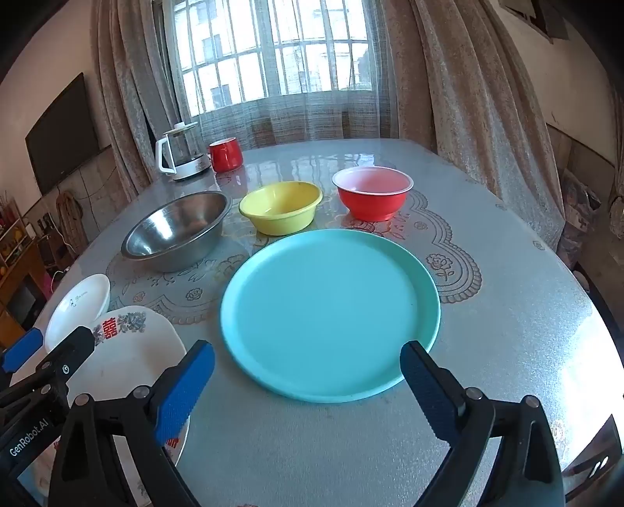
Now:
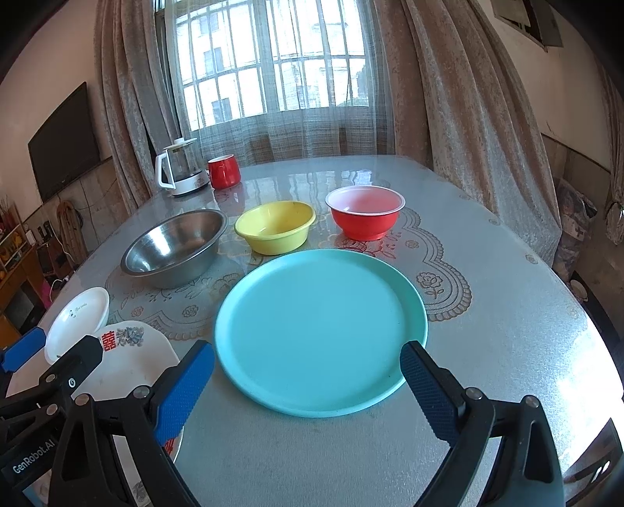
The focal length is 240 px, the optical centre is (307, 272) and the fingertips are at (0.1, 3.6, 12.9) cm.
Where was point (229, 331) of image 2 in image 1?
[236, 315]
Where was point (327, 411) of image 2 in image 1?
[340, 396]
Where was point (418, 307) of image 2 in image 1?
[431, 290]
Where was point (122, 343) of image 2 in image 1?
[124, 330]
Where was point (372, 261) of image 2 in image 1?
[382, 242]
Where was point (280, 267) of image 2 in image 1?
[287, 248]
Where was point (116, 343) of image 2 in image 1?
[117, 330]
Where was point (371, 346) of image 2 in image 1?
[384, 329]
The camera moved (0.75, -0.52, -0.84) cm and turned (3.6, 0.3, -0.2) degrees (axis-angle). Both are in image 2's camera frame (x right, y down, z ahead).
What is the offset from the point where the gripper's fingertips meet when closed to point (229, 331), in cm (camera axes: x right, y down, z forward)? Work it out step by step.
Same point in image 1: (236, 315)
Lens distortion: small
Without the rotation = (236, 315) rotated by (-3.6, -0.3, 0.2) degrees = (233, 331)
Shift in x = 233 − 229 = 4 px, too small to triangulate
Depth ≈ 22.3 cm
Right of the camera ≈ -7.6 cm
Down from the camera ≈ 5.8 cm
From the fingertips = (right, down, depth) − fingertips = (-7.6, 5.8, 22.3) − (0.1, 3.6, 12.9) = (-7.7, 2.2, 9.4) cm
If I closed now, would that point be between the fingertips? no
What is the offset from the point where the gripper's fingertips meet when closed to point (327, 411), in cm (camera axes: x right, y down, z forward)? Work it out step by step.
Same point in image 1: (340, 396)
Lens distortion: too large to triangulate
Depth ≈ 15.0 cm
Right of the camera ≈ 1.4 cm
Down from the camera ≈ 9.9 cm
From the fingertips = (right, down, depth) − fingertips = (1.4, 9.9, 15.0) − (0.1, 3.6, 12.9) = (1.3, 6.3, 2.1) cm
If I closed now, would that point be between the fingertips? no
